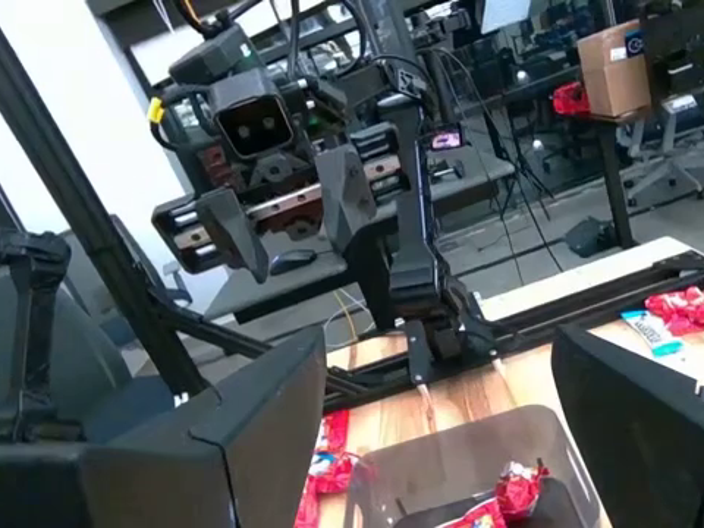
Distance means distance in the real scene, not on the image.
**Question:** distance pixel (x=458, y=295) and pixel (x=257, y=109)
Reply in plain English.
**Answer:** A string stretched from pixel (x=458, y=295) to pixel (x=257, y=109) would measure 415 millimeters.

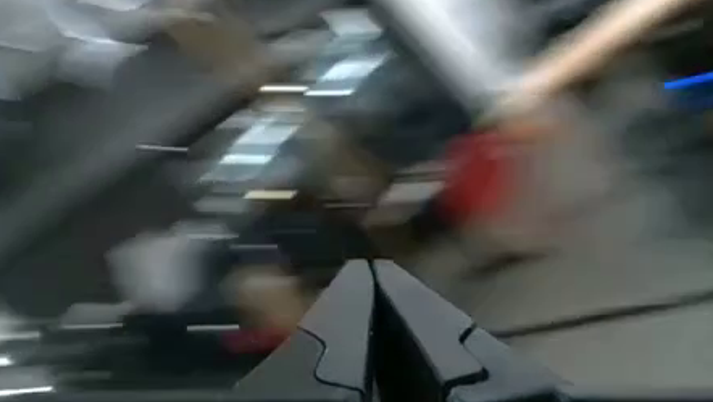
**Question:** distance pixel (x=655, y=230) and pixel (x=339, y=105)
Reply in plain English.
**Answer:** A string stretched from pixel (x=655, y=230) to pixel (x=339, y=105) would measure 2107 millimeters.

